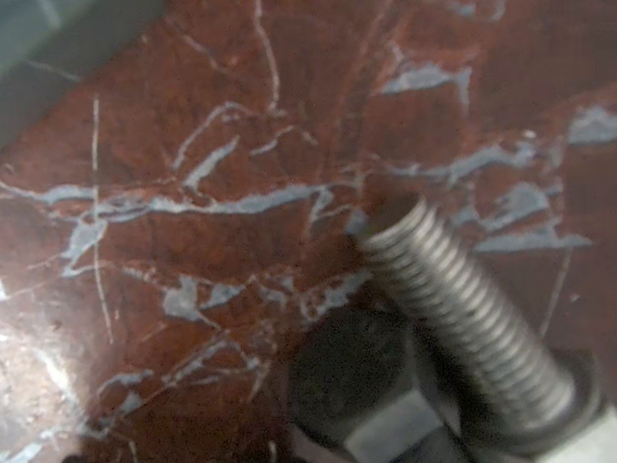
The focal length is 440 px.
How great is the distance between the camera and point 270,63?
0.08 meters

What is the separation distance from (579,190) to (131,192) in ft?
0.28

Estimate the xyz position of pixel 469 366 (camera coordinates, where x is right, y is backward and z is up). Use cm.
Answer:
(2.6, -8.8, -2.2)

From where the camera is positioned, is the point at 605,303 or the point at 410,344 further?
the point at 605,303

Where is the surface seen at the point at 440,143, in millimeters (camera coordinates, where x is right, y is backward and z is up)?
(23, -94, 15)

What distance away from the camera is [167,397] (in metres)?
0.09

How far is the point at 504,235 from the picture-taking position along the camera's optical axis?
0.332 ft

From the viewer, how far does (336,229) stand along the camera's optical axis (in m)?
0.09

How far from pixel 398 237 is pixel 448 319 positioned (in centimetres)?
1.6

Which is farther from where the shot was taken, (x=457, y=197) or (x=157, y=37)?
(x=457, y=197)

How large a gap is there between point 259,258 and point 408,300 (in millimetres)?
27

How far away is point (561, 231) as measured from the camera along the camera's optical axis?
10.4 centimetres

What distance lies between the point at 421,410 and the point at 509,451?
1.9cm

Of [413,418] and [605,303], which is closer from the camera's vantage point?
[413,418]

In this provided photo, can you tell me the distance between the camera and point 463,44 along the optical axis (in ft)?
0.30

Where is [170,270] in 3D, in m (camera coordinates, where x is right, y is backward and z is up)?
(-0.028, -0.086, -0.007)

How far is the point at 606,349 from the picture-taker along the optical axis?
0.11 meters

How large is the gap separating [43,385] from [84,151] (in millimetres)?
48

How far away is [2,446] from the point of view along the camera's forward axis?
0.277 feet

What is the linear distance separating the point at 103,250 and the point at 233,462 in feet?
0.17

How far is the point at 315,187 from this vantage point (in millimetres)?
90
